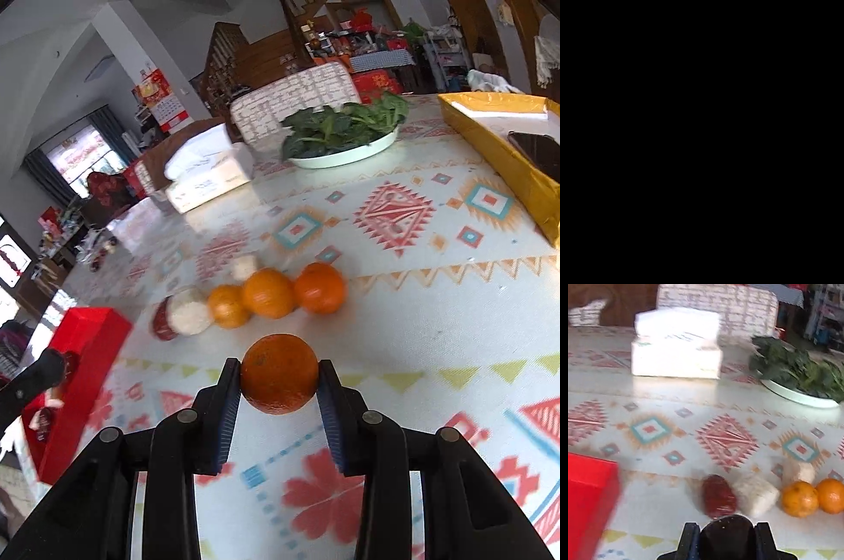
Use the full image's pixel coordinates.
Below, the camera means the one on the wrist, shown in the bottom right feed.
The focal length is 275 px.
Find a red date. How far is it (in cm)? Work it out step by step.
Location: (718, 496)
Edge pixels: (701, 499), (734, 491)
Span in pixels = √((734 − 701)² + (499 − 491)²) = 34 px
Physical span ≈ 2.8 cm
Distance from the camera = focal length × physical span / span in pixels = 275 × 2.8 / 34 = 22.6 cm
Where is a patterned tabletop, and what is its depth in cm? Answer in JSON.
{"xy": [657, 408], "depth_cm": 35.0}
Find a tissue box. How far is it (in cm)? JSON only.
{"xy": [677, 350], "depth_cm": 39.1}
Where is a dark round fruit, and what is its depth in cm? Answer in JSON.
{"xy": [727, 545], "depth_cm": 11.3}
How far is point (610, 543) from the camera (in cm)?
19.7
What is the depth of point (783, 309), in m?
3.015
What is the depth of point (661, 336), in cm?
39.5
